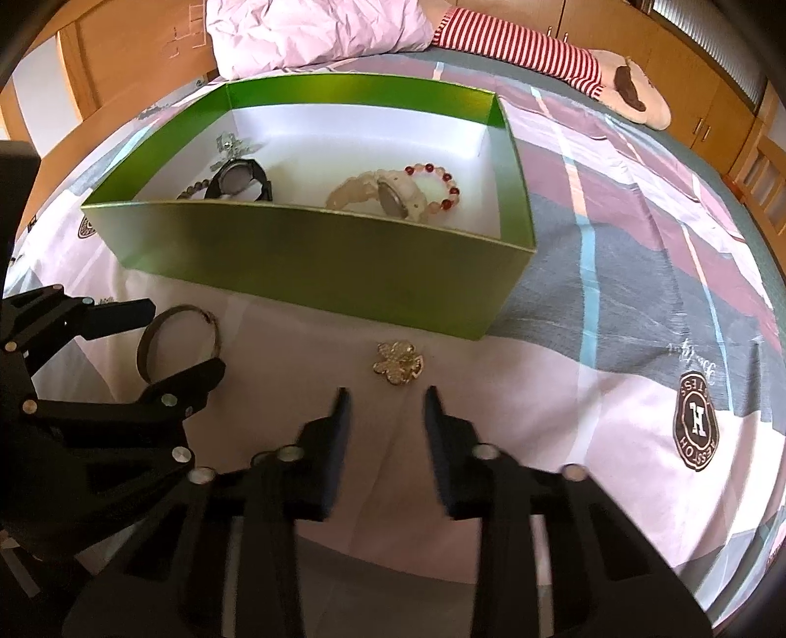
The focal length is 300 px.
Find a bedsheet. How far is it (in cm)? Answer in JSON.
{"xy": [614, 275], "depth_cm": 18.9}
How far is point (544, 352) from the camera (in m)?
0.156
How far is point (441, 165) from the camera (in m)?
0.242
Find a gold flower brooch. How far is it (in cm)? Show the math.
Pixel: (399, 363)
Endpoints: (374, 363), (424, 363)
Size in pixels = 424 - 374 = 50 px
Real size ≈ 2.5 cm
Depth = focal length · real size / size in pixels = 300 · 2.5 / 50 = 15.0 cm
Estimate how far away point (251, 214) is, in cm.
10.7
